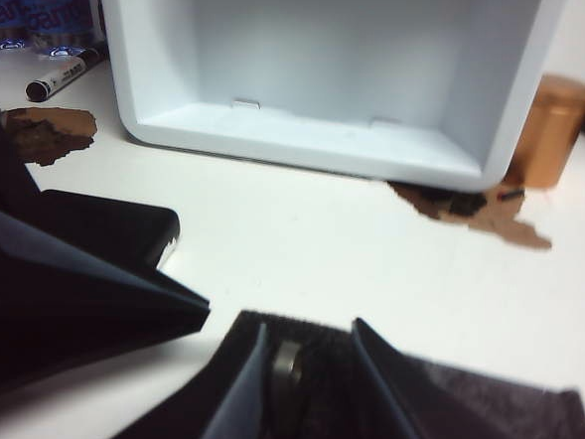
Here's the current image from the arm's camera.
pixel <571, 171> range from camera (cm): 33.0
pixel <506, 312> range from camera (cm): 21.5
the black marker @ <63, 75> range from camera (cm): 39.8
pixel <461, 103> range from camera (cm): 27.9
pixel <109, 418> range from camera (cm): 16.1
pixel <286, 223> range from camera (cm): 25.5
